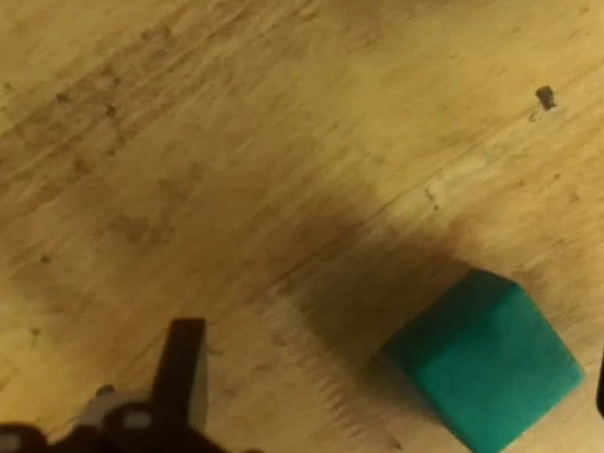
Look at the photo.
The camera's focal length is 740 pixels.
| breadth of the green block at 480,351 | 3.5 centimetres |
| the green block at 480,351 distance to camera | 18.1 centimetres |
